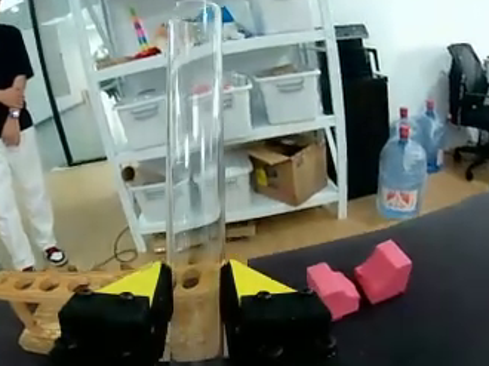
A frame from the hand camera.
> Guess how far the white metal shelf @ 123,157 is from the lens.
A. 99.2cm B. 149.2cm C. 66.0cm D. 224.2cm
B
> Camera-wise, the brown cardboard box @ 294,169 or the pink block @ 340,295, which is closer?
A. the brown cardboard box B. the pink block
B
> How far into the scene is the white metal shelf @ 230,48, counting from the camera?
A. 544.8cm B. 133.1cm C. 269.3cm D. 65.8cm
B
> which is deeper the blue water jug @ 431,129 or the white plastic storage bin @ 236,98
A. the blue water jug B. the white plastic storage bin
A
